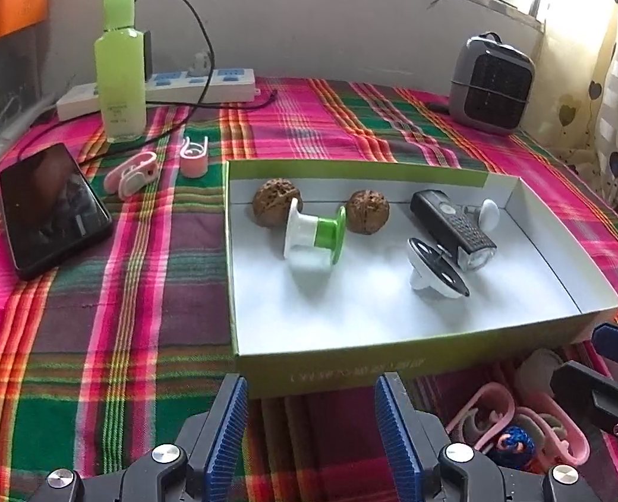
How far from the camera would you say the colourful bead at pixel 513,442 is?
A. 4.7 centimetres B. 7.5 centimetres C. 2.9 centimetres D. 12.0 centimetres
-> D
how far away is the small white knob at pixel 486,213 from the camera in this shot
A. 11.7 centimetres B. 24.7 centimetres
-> B
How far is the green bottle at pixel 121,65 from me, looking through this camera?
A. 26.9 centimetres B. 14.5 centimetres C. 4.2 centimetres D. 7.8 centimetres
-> A
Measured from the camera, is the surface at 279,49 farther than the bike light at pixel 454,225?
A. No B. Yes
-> B
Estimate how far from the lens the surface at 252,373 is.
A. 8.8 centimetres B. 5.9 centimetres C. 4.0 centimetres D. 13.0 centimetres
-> D
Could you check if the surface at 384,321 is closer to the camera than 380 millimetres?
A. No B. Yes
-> B
